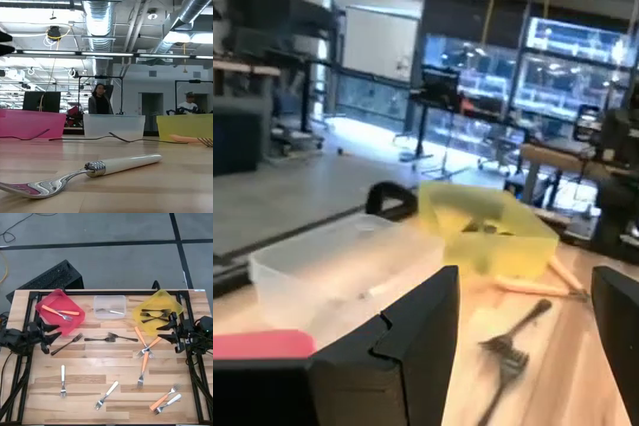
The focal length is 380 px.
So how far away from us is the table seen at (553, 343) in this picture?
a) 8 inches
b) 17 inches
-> b)
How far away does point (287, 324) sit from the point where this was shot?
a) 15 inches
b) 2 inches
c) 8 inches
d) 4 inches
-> a)
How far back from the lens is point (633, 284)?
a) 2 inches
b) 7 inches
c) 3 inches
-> c)
